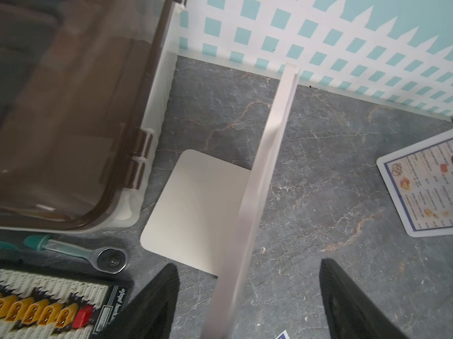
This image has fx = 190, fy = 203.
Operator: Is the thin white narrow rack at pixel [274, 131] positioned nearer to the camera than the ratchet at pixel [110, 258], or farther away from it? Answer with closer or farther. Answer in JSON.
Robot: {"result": "closer"}
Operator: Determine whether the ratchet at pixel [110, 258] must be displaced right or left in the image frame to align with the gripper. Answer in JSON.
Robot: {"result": "right"}
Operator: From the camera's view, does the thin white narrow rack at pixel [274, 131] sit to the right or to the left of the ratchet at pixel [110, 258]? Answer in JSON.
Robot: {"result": "right"}
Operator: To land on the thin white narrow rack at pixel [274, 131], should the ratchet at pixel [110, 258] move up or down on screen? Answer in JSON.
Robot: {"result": "up"}
